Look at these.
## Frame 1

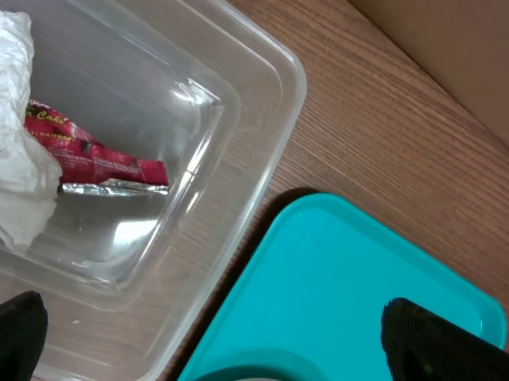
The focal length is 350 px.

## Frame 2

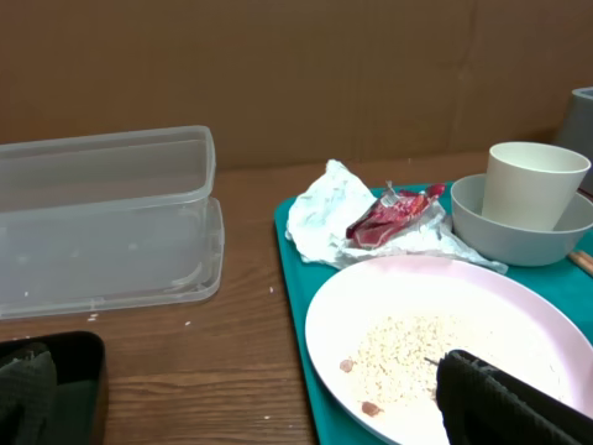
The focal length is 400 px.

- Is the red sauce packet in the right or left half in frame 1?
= left
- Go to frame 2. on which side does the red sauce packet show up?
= right
